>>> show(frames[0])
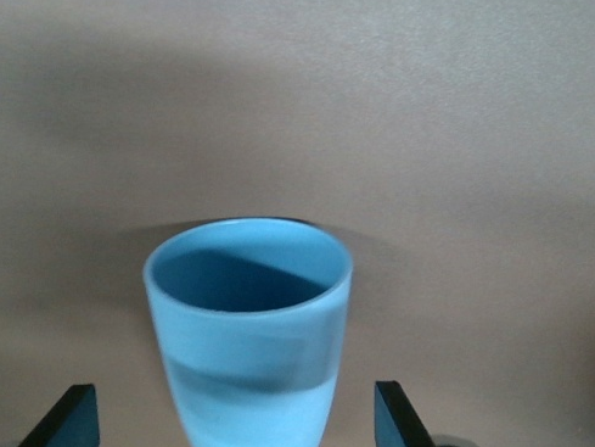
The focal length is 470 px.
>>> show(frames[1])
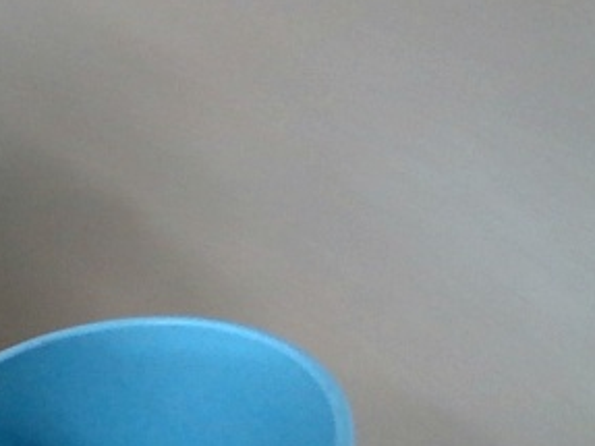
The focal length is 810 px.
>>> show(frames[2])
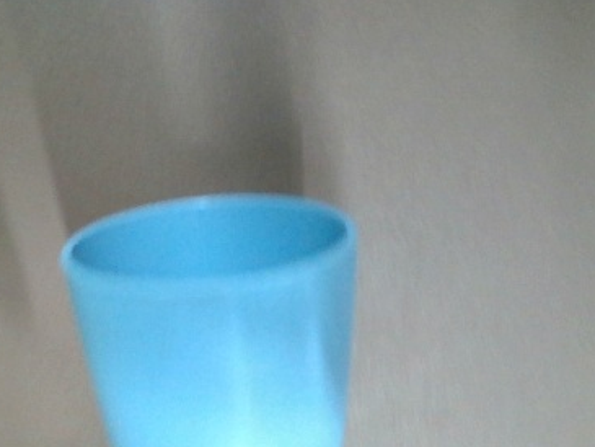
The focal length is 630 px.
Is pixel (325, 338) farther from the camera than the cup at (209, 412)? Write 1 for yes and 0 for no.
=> 1
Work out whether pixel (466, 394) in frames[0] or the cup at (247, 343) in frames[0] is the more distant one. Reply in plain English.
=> Pixel (466, 394) in frames[0].
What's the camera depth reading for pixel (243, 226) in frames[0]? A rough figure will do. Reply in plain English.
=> It's 213 millimetres away.
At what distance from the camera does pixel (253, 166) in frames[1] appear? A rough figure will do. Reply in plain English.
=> Looks like 304 millimetres.
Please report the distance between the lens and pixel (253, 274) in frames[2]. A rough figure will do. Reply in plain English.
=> Estimated at 186 millimetres.
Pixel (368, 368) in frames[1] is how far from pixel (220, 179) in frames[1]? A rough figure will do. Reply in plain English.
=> approx 92 millimetres
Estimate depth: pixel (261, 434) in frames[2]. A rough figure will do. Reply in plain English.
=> Roughly 145 millimetres from the viewpoint.
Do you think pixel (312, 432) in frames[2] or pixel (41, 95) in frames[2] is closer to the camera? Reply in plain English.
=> I'd say pixel (312, 432) in frames[2].
